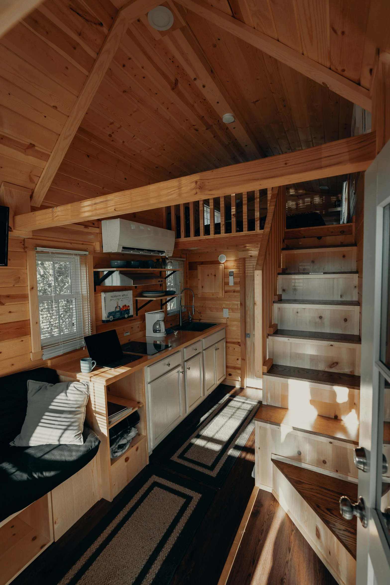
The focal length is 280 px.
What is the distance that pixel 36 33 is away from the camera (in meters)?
1.58

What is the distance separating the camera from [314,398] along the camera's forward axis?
6.40ft

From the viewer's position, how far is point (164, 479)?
7.72ft

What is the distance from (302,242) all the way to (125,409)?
2.36m

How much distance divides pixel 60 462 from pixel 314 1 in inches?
103

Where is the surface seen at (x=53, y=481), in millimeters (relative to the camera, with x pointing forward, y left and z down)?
(1679, 857, 1145)

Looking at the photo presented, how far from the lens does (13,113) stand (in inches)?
69.6

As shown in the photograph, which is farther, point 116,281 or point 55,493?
point 116,281

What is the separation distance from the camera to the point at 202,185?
1.18m

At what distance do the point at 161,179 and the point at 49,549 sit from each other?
145 inches

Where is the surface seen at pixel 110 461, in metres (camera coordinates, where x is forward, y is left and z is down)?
(2.17, 0.66, 1.33)

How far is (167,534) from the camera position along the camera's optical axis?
6.09ft

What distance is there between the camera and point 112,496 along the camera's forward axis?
218 centimetres

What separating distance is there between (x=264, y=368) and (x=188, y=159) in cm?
278

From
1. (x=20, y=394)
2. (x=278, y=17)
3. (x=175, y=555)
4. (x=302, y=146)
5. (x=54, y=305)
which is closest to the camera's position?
(x=278, y=17)

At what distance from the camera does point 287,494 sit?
6.18ft

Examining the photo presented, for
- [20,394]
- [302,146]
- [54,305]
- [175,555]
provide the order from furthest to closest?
[302,146], [54,305], [20,394], [175,555]

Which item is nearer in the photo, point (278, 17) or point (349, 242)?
point (278, 17)

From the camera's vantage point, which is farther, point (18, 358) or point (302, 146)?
point (302, 146)

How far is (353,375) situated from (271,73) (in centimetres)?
246

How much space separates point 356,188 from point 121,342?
2.85 metres

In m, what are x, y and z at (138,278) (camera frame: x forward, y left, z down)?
(2.98, 0.61, -0.15)

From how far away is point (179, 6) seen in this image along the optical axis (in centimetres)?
181
